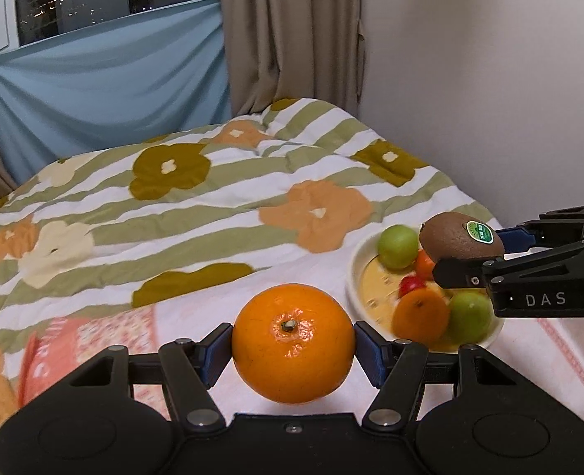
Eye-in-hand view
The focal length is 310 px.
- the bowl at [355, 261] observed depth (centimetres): 35.4
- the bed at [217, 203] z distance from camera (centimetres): 78.3
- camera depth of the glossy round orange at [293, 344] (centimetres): 12.2
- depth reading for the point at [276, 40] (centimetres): 101.3
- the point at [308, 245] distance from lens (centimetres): 68.4
